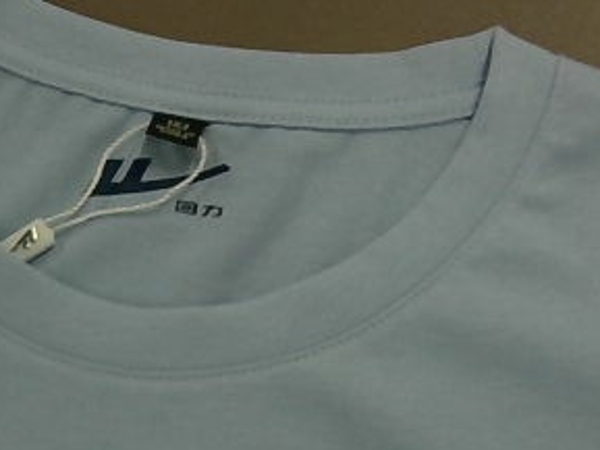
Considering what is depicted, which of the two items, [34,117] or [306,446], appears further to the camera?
[34,117]

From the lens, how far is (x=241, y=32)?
28.1cm

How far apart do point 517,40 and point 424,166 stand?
48 millimetres

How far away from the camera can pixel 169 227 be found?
25.6 cm

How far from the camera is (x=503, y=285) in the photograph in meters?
0.248

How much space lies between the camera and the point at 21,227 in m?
0.256

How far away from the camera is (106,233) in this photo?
10.06 inches

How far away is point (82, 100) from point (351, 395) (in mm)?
114

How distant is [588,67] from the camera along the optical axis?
0.270 m

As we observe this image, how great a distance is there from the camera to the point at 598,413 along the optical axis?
23.5cm

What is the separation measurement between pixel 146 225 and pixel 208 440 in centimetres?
6.1

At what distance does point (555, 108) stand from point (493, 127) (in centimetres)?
1.7

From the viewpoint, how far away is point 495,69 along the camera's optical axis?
0.897ft

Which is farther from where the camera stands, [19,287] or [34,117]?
[34,117]

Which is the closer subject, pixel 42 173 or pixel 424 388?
pixel 424 388

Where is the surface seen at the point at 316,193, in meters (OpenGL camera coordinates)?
(0.004, 0.008, -0.260)

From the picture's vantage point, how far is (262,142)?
0.873 ft

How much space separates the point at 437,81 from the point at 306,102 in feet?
0.120

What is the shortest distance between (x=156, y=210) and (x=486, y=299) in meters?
0.090

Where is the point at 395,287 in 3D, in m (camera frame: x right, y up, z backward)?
(0.024, -0.016, -0.249)

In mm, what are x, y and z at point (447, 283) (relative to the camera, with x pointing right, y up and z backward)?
(37, -15, -249)
